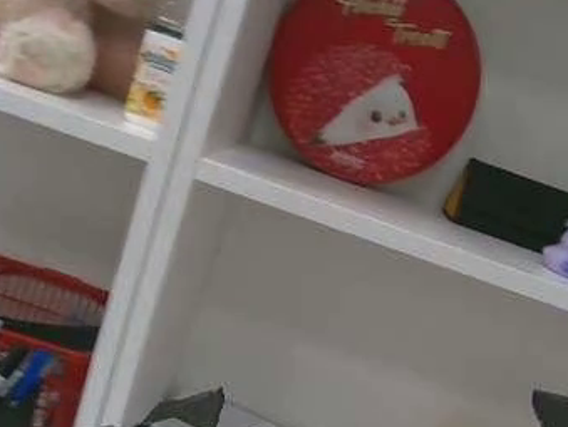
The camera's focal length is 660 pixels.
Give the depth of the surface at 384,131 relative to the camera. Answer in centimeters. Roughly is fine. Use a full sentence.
Along the camera's viewing axis, the surface at 384,131 is 67 cm out.
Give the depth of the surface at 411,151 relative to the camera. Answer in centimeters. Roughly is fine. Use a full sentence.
Along the camera's viewing axis, the surface at 411,151 is 67 cm out.
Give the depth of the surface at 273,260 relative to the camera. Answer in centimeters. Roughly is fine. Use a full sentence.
Along the camera's viewing axis, the surface at 273,260 is 79 cm out.
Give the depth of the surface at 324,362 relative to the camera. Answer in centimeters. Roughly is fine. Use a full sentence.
Along the camera's viewing axis, the surface at 324,362 is 81 cm out.
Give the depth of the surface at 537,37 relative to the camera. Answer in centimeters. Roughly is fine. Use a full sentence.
Along the camera's viewing axis, the surface at 537,37 is 71 cm out.
